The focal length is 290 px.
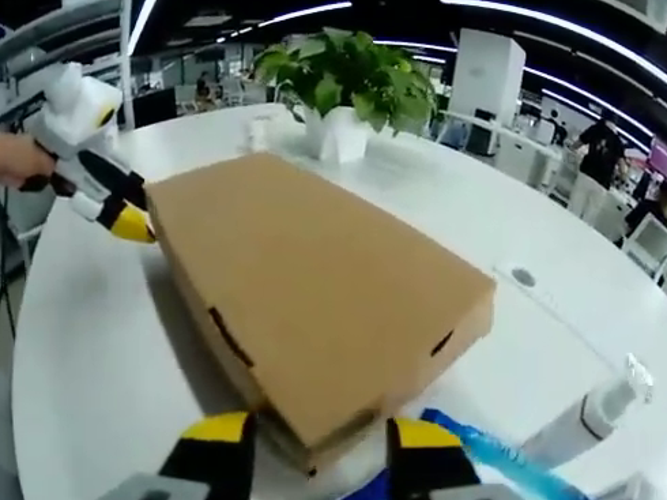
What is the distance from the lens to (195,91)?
181.86 inches

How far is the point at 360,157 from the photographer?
25.28 inches

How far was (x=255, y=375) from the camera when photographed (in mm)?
100

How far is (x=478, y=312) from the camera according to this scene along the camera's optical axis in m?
0.144

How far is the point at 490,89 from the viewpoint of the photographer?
13.220ft

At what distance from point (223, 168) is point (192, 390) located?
0.703 ft

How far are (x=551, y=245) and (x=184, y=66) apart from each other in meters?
6.914

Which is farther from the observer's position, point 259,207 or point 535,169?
point 535,169

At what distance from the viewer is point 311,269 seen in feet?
0.502

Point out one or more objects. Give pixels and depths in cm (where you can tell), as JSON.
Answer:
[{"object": "blue plastic packet", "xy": [523, 469], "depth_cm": 10.9}, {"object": "white pump bottle", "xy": [600, 410]}, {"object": "box", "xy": [308, 294], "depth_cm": 13.7}]

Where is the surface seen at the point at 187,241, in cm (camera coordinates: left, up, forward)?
(9.4, 0.7, 16.9)

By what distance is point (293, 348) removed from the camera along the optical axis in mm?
112

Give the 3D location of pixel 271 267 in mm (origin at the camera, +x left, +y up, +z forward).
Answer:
(33, -9, 152)

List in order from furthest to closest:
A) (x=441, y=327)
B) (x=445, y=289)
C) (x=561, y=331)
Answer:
(x=561, y=331)
(x=445, y=289)
(x=441, y=327)

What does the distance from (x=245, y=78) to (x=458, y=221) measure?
6.469 meters

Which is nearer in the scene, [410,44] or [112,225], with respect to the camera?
[112,225]

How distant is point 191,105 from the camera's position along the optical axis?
15.205 feet

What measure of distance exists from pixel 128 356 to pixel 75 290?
15.0cm
